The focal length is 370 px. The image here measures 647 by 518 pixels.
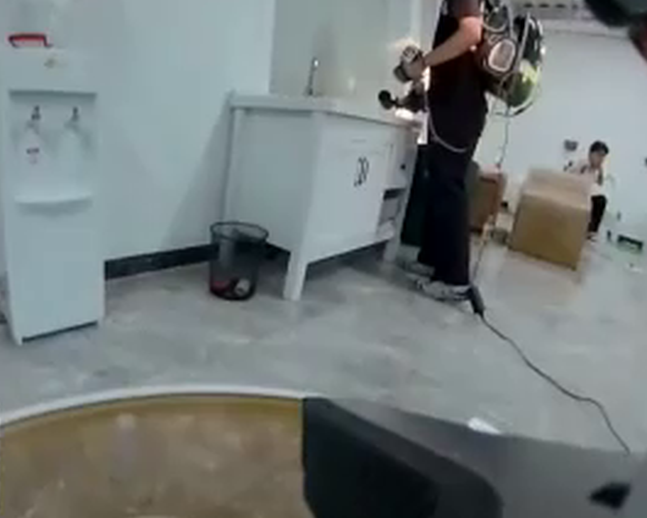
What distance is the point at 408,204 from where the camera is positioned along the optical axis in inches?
100.78

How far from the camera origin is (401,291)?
77.00 inches

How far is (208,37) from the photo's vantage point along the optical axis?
1368 mm

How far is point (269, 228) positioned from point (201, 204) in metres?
0.343

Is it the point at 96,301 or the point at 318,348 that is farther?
the point at 318,348

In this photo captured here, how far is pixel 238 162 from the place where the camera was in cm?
164.3

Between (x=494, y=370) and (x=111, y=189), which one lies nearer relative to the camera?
(x=111, y=189)

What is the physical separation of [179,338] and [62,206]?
57.8 cm

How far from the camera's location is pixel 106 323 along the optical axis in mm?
1092

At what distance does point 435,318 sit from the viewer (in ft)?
5.758

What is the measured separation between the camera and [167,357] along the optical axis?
1.043 meters

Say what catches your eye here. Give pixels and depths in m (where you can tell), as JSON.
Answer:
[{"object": "person", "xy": [450, 125], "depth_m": 1.801}, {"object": "water dispenser", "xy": [45, 172]}]

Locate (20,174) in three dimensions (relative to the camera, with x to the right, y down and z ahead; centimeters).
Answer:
(-75.4, -21.4, 70.6)

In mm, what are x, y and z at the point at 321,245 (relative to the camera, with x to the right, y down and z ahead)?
(-9, -57, 1651)

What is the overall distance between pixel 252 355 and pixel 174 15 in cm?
132.4

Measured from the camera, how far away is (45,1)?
631mm

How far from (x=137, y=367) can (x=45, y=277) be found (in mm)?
388

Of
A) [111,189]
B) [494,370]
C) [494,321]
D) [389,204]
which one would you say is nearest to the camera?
[111,189]
